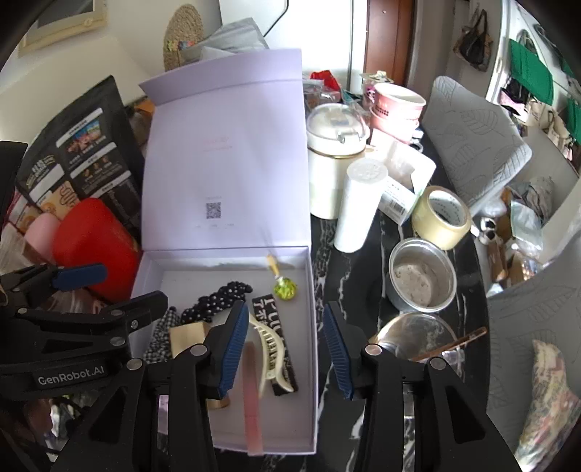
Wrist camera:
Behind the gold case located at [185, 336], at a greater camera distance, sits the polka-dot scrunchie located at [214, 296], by 4.0 cm.
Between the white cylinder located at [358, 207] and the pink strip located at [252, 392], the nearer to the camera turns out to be the pink strip.
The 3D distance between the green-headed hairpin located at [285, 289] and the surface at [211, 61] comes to 30.4 cm.
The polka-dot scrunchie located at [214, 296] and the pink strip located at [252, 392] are 12.2 cm apart.
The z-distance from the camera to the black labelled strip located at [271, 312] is 24.8 cm.
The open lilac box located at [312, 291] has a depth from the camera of 22.4 cm.
